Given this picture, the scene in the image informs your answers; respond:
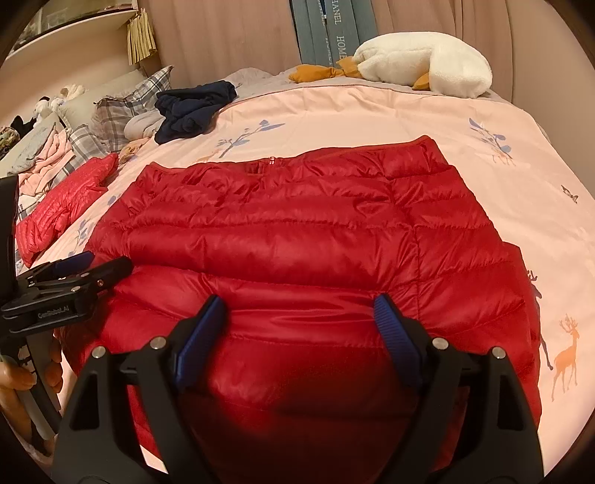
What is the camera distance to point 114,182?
1.743 feet

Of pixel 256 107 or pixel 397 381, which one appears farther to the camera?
pixel 256 107

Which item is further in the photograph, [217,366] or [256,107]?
[256,107]

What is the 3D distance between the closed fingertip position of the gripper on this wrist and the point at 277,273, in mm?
24

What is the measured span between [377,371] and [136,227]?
19.9 cm

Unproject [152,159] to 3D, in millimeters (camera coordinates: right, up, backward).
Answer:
(-449, 238, -573)

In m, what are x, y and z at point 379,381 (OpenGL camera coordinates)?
(0.034, -0.061, -0.079)

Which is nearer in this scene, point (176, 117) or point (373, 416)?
point (373, 416)

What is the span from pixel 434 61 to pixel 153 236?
746mm

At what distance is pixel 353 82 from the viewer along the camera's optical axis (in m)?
0.53

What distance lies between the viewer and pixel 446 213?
5.09 inches

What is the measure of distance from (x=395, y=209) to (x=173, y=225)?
6.06 inches

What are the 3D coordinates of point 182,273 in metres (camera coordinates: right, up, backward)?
(-0.072, -0.023, -0.127)

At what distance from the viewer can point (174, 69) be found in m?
1.15

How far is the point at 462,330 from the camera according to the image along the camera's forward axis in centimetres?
8.5

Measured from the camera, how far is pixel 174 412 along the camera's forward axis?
39mm

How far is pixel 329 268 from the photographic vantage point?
0.11 meters

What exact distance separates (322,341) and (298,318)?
17mm

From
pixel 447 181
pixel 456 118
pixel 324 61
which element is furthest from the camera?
pixel 324 61

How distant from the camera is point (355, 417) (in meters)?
0.07

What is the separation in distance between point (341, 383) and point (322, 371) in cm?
1.0

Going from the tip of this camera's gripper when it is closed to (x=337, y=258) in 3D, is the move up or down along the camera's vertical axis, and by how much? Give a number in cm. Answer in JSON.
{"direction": "up", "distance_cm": 2.5}

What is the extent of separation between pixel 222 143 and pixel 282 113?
0.20 m

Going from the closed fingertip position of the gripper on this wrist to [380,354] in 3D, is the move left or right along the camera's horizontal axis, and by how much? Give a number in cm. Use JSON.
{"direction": "right", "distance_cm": 3.6}

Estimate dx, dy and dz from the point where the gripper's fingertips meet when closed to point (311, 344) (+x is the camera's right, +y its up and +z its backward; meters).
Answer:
(0.005, -0.014, 0.031)

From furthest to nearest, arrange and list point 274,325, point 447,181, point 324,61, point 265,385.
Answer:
1. point 324,61
2. point 447,181
3. point 274,325
4. point 265,385

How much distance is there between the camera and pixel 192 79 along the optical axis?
3.953 feet
